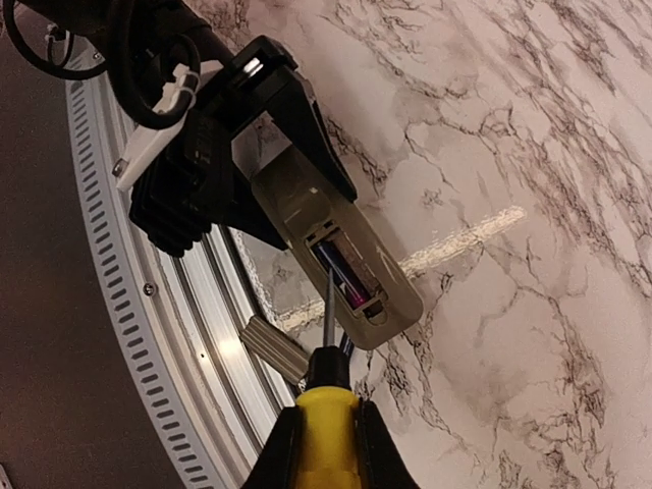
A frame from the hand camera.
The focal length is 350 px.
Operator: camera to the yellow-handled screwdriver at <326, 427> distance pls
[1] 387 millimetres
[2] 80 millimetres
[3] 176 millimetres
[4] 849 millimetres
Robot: [2] 80 millimetres
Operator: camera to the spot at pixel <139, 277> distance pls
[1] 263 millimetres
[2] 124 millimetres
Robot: [1] 263 millimetres
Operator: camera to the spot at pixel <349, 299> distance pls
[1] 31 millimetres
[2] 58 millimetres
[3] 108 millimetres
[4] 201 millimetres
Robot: [4] 201 millimetres
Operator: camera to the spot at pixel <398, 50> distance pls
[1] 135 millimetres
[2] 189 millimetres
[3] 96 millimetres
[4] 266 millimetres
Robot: [4] 266 millimetres
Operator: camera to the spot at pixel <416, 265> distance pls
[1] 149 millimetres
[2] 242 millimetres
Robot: [2] 242 millimetres
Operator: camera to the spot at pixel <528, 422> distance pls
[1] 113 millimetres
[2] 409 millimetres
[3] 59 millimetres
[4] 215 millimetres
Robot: [4] 215 millimetres
